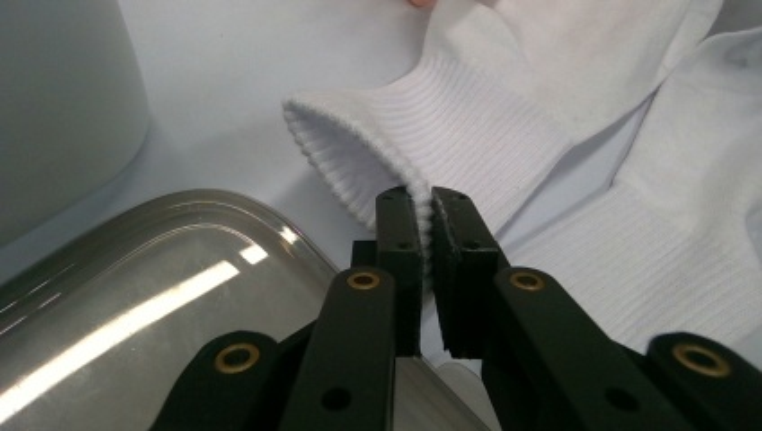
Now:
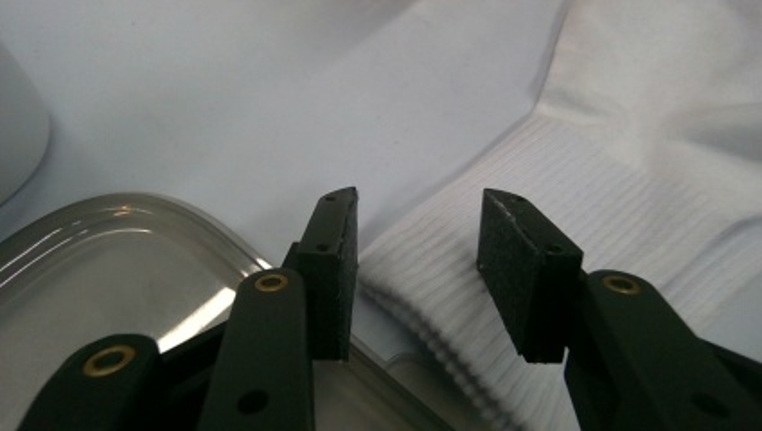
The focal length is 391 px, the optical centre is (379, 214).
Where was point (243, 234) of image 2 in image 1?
[313, 237]
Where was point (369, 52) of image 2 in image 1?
[426, 84]
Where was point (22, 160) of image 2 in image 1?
[126, 150]
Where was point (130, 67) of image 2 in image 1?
[215, 74]
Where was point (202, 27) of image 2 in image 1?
[279, 44]
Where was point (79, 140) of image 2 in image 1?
[169, 136]
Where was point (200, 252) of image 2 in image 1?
[276, 249]
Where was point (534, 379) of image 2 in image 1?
hidden
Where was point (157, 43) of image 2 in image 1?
[239, 55]
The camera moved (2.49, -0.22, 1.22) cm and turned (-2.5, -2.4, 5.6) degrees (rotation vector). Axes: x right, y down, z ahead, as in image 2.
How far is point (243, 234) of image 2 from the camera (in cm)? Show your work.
Same point in image 1: (313, 237)
Lens distortion: small
Without the rotation = (313, 237) rotated by (2.5, 2.4, -5.6) degrees = (332, 225)
Parallax in x = 332 − 243 = 89 px
Pixels from centre = 332 − 379 = -47 px
Depth = (focal length × move right − pixels from centre × move ahead) / parallax = (391 × 2.49 − (-47) × 1.22) / 89 = (973.59 − (-57.34)) / 89 = 1030.93 / 89 = 11.6 cm
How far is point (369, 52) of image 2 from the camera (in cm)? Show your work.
Same point in image 1: (426, 84)
Lens distortion: small
Without the rotation = (426, 84) rotated by (2.5, 2.4, -5.6) degrees = (430, 59)
Parallax in x = 430 − 369 = 61 px
Pixels from centre = 430 − 379 = 51 px
Depth = (focal length × move right − pixels from centre × move ahead) / parallax = (391 × 2.49 − 51 × 1.22) / 61 = (973.59 − 62.22) / 61 = 911.37 / 61 = 14.9 cm
